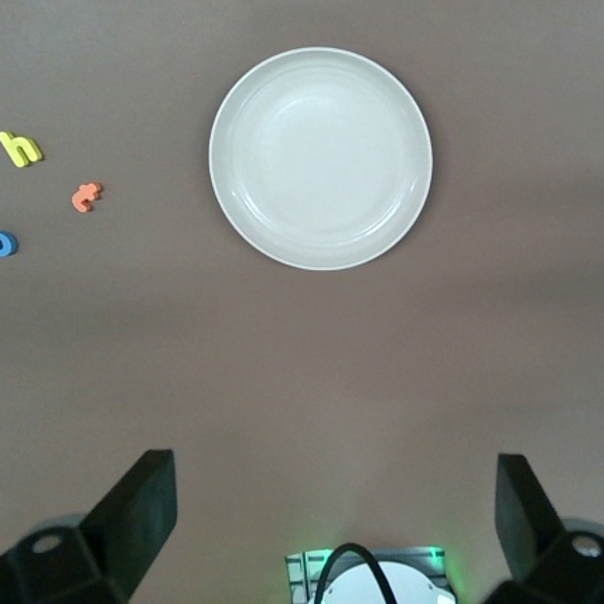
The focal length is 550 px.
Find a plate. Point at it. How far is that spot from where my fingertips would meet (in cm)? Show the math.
Where the fingertips would meet: at (340, 466), depth ≈ 16.4 cm
Plate: at (321, 154), depth ≈ 50.3 cm
Forward = object depth − fingertip depth = 50.3 − 16.4 = 33.9 cm
Right of the fingertips ≈ -4.0 cm
Down from the fingertips ≈ -16.2 cm
Straight-line distance = √(forward² + right² + down²) = √(33.9² + (-4.0)² + (-16.2)²) = 37.8 cm
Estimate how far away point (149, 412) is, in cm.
60.0
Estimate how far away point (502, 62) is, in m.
0.48
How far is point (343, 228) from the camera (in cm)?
52.6
